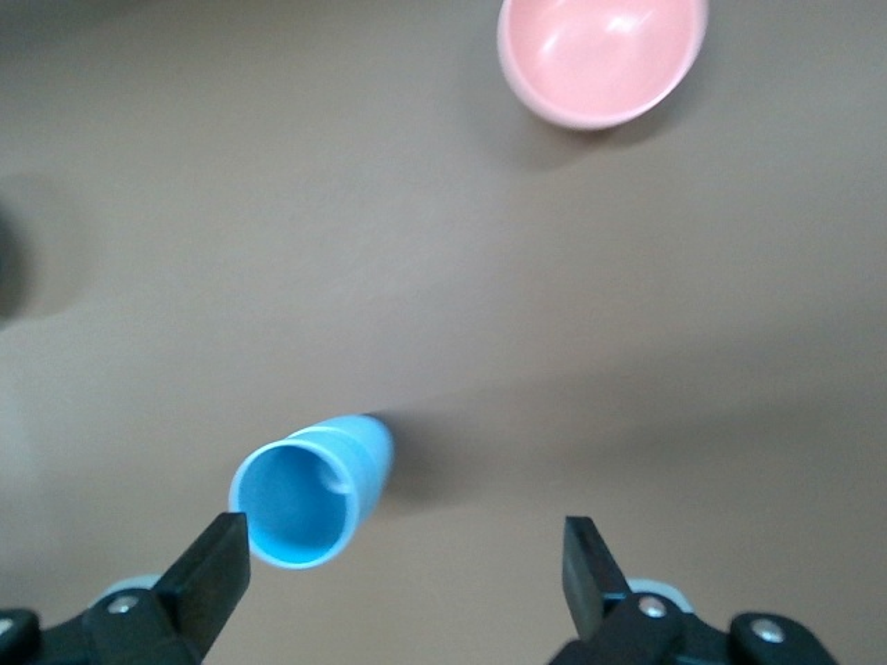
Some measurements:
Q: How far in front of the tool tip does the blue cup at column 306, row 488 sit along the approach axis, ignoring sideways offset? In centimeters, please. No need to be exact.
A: around 24 cm
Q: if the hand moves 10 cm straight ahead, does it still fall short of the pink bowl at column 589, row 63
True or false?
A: true
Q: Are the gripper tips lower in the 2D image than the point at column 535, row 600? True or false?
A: false
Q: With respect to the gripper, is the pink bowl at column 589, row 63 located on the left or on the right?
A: right
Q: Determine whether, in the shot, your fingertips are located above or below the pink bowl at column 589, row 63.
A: below
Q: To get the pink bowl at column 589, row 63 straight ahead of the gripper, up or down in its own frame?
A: up
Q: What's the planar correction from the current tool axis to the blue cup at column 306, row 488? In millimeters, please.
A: left: 94 mm, down: 85 mm
